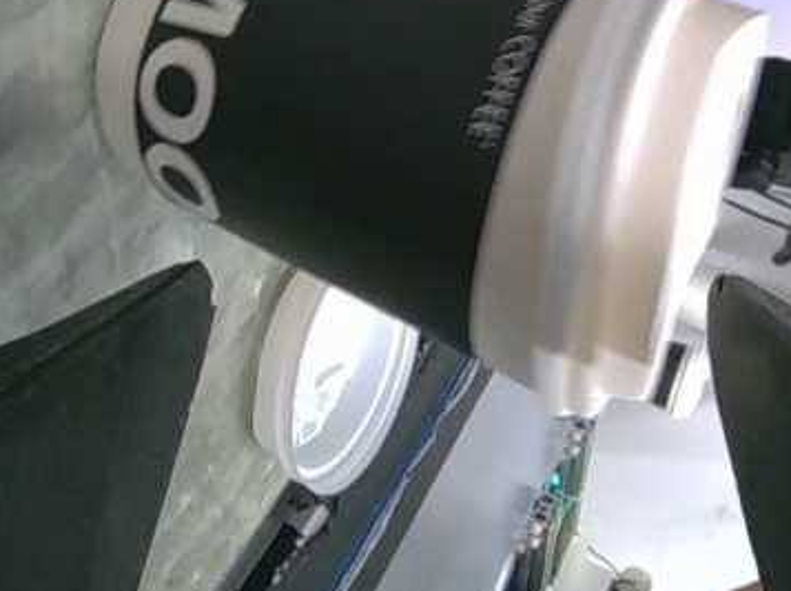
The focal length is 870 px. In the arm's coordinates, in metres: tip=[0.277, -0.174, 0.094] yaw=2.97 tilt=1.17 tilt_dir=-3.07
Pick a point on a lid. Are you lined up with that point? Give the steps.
Lid: at (331, 359)
Where the gripper would land if lowered vertically: (454, 290)
Offset right in the picture ≈ 0.069 m, ignoring height (the point only appears left of the landing spot because of the viewpoint)
Offset up in the picture ≈ -0.129 m
Picture right, in the arm's axes = (cos(yaw), sin(yaw)) = (cos(2.97), sin(2.97)) = (-0.985, 0.171)
Picture up, in the arm's axes = (-sin(yaw), cos(yaw)) = (-0.171, -0.985)
Move = offset right * picture right + offset up * picture up = 0.069 * (-0.985, 0.171) + (-0.129) * (-0.171, -0.985) = (-0.046, 0.139) m
Goal = tip + move = (0.277, -0.174) + (-0.046, 0.139) = (0.231, -0.035) m
Distance to move = sqrt((-0.046)^2 + 0.139^2) = 0.146 m
Lined up (within 0.02 m)? 0.146 >= 0.02, so no
